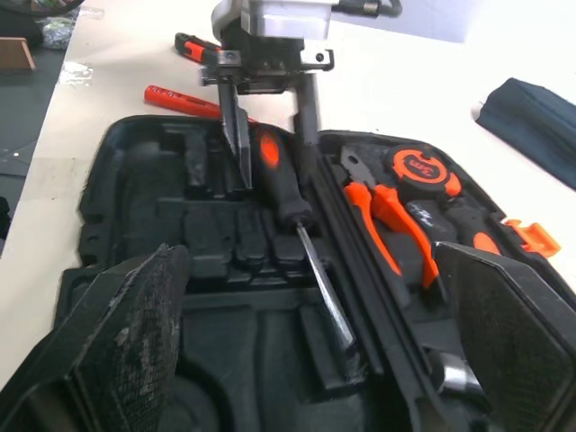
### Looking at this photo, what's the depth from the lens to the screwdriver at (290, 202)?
23 centimetres

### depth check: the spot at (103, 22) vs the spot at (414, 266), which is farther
the spot at (103, 22)

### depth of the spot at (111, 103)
31 centimetres

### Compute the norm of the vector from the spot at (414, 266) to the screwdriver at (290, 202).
9 centimetres

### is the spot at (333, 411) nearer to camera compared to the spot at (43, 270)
yep

